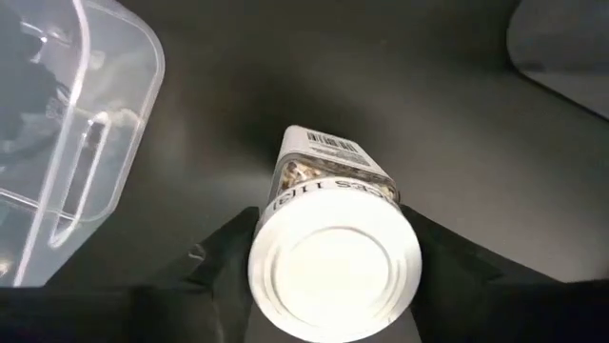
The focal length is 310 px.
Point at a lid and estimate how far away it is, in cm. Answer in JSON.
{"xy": [335, 257], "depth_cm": 7.8}
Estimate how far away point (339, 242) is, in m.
0.077
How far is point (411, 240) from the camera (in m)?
0.077
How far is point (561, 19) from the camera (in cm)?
18.4
